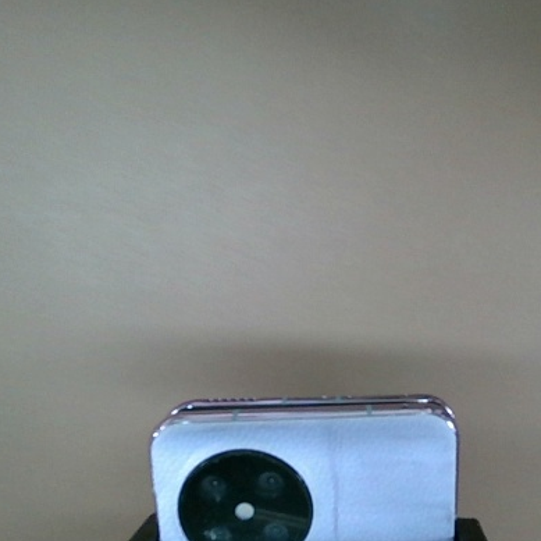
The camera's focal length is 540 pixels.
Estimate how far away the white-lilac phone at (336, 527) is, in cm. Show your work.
Physical size ≈ 7.3 cm
Edge pixels: (159, 527), (454, 527)
Size in pixels = 454 - 159 = 295 px
Depth = focal length × physical size / size in pixels = 540 × 7.3 / 295 = 13.4 cm
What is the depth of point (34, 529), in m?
0.31
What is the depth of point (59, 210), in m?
0.30
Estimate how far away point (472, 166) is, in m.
0.34
